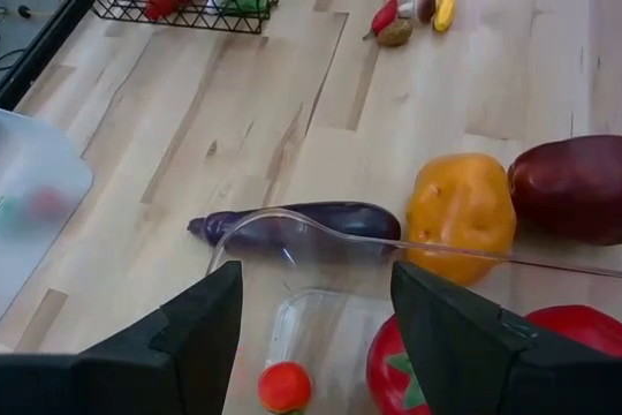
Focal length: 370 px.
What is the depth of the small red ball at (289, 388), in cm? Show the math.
Real size ≈ 3.2 cm
Edges: (258, 388), (311, 388)
Apparent size = 311 - 258 = 53 px
Depth = focal length · real size / apparent size = 370 · 3.2 / 53 = 22.3 cm
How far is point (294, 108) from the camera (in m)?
0.358
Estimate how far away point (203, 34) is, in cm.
43.4
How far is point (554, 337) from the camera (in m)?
0.063
